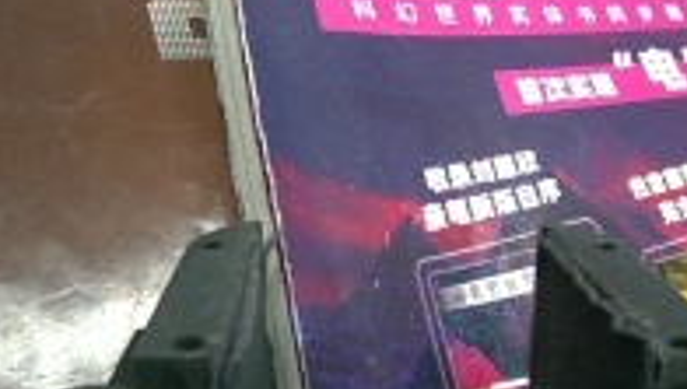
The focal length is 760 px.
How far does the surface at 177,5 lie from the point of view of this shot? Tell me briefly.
The distance from the camera to the surface at 177,5 is 13.7 cm.

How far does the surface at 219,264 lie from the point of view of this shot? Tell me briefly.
The distance from the camera to the surface at 219,264 is 8.6 cm.

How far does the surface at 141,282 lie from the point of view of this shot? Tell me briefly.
The distance from the camera to the surface at 141,282 is 10.9 cm.

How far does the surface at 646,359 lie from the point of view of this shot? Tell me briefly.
The distance from the camera to the surface at 646,359 is 7.1 cm.

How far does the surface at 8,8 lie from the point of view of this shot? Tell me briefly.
The distance from the camera to the surface at 8,8 is 12.3 cm.

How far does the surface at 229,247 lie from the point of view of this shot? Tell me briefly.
The distance from the camera to the surface at 229,247 is 9.0 cm.

